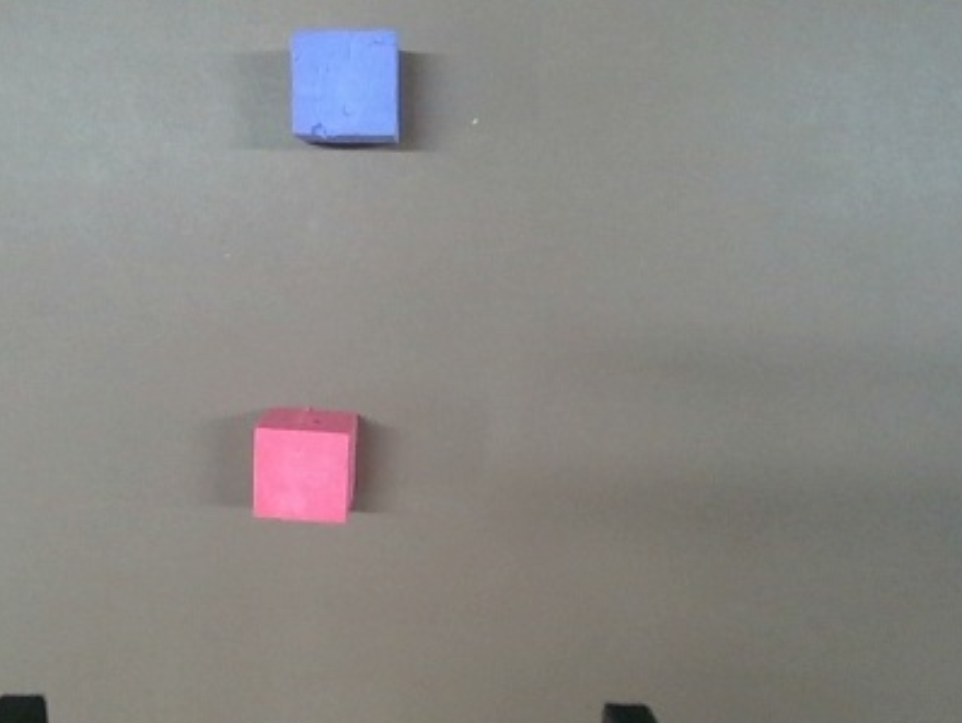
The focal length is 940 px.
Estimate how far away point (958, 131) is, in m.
0.589
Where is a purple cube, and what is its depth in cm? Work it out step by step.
Position in the image: (342, 66)
Edges: (344, 30), (344, 143)
Apparent size = 143 - 30 = 113 px
Physical size ≈ 6.4 cm
Depth = focal length * physical size / apparent size = 940 * 6.4 / 113 = 53.2 cm
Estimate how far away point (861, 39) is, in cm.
58.1
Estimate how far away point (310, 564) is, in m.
0.661
